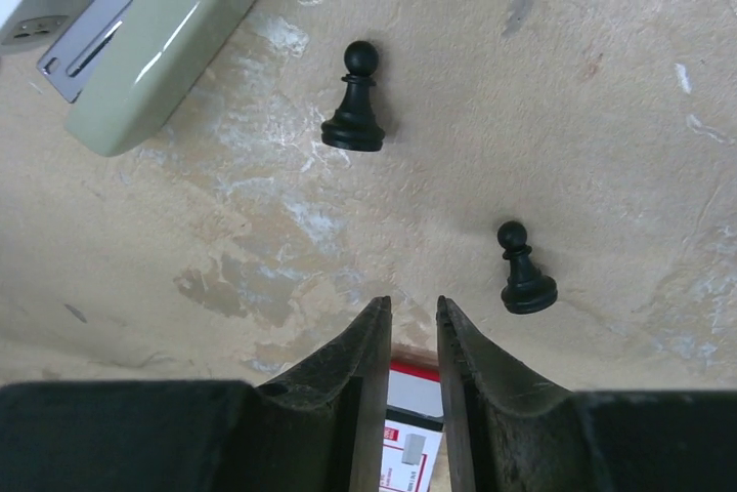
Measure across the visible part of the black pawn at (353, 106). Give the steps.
True span ≈ 3.2 cm
Edge pixels: (353, 43), (353, 150)
Span in the image = 150 - 43 = 107 px
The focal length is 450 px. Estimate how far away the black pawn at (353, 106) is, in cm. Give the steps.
Distance from the camera = focal length · true span / span in the image = 450 · 3.2 / 107 = 13.5 cm
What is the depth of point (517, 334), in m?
0.196
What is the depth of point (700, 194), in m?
0.149
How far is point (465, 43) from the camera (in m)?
0.137
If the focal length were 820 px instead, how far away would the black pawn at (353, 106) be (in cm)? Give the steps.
Distance from the camera = focal length · true span / span in the image = 820 · 3.2 / 107 = 24.5 cm
